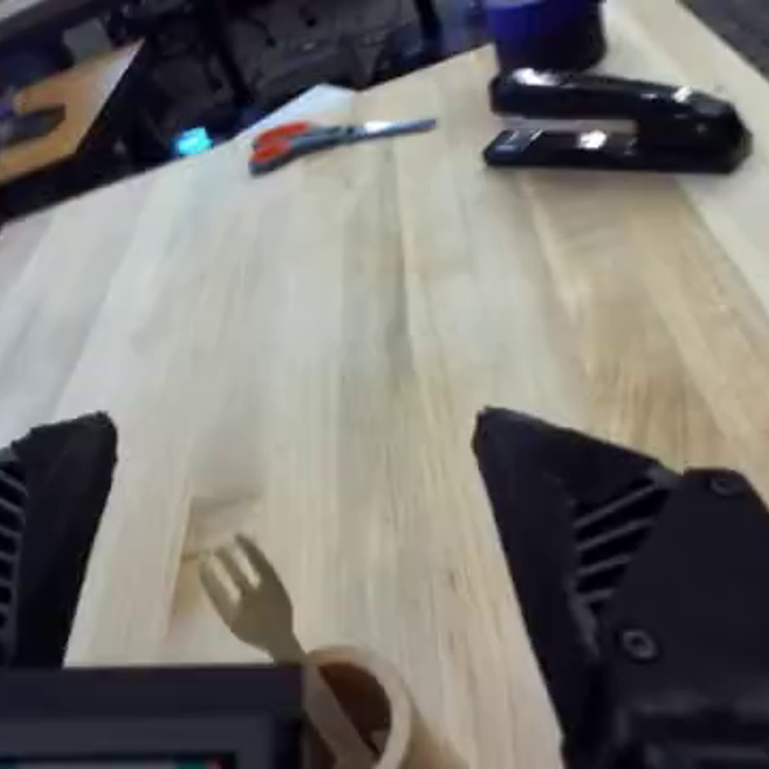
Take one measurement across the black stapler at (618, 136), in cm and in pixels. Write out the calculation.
Actual size ≈ 5.8 cm
Opposite edges: (617, 169), (620, 80)
Size in pixels = √((620 − 617)² + (169 − 80)²) = 89 px
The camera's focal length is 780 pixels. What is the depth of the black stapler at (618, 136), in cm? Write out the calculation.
Distance = focal length × actual size ÷ size in pixels = 780 × 5.8 ÷ 89 = 50.8 cm
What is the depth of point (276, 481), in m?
0.440
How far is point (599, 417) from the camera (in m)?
0.384
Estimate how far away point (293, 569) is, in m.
0.388
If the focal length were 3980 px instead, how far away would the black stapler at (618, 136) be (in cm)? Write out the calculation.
Distance = focal length × actual size ÷ size in pixels = 3980 × 5.8 ÷ 89 = 259.4 cm
